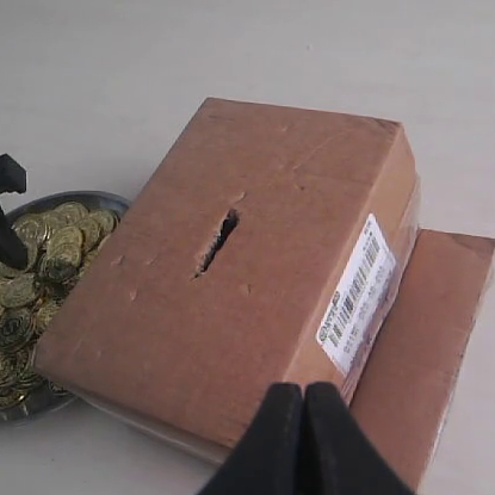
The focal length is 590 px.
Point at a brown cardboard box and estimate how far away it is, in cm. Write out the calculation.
Position in the image: (271, 217)
Edges: (128, 213), (380, 320)
Size in the image = √((380 - 128)² + (320 - 213)²) = 274 px
Real size ≈ 15.5 cm
Distance = focal length · real size / size in the image = 590 · 15.5 / 274 = 33.4 cm
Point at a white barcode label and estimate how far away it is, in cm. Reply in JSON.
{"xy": [369, 268], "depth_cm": 30.9}
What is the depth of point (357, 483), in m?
0.080
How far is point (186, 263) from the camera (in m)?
0.303
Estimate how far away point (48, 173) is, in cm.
54.4
